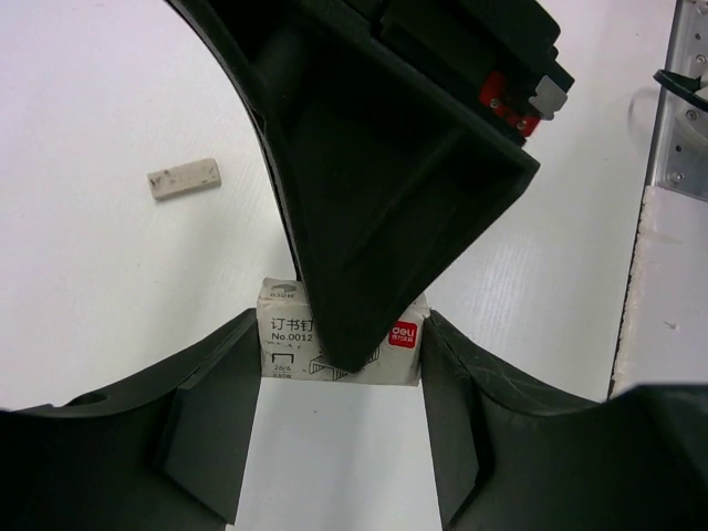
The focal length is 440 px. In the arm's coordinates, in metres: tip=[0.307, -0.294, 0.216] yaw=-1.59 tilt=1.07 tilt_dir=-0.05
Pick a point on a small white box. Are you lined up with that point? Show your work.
Small white box: pixel (291, 354)
Going straight down, the gripper lands at: (338, 319)
Gap right in the picture ≈ -0.015 m
Gap up in the picture ≈ -0.011 m
Picture right, in the arm's axes = (cos(yaw), sin(yaw)) = (cos(-1.59), sin(-1.59)) = (-0.019, -1.000)
Picture up, in the arm's axes = (-sin(yaw), cos(yaw)) = (1.000, -0.019)
Move = gap right × picture right + gap up × picture up = -0.015 × (-0.019, -1.000) + (-0.011) × (1.000, -0.019) = (-0.011, 0.015) m
Target = tip + move = (0.307, -0.294) + (-0.011, 0.015) = (0.296, -0.279) m
Length of the move = √((-0.011)² + 0.015²) = 0.019 m
Lined up (within 0.02 m)? 0.019 < 0.02, so yes
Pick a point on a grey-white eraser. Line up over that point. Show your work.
Grey-white eraser: pixel (195, 176)
Going straight down, the gripper lands at: (338, 319)
Gap right in the picture ≈ -0.111 m
Gap up in the picture ≈ 0.129 m
Picture right, in the arm's axes = (cos(yaw), sin(yaw)) = (cos(-1.59), sin(-1.59)) = (-0.019, -1.000)
Picture up, in the arm's axes = (-sin(yaw), cos(yaw)) = (1.000, -0.019)
Move = gap right × picture right + gap up × picture up = -0.111 × (-0.019, -1.000) + 0.129 × (1.000, -0.019) = (0.131, 0.109) m
Target = tip + move = (0.307, -0.294) + (0.131, 0.109) = (0.438, -0.185) m
Length of the move = √(0.131² + 0.109²) = 0.170 m
Already lined up (within 0.02 m)? 0.170 ≥ 0.02, so no
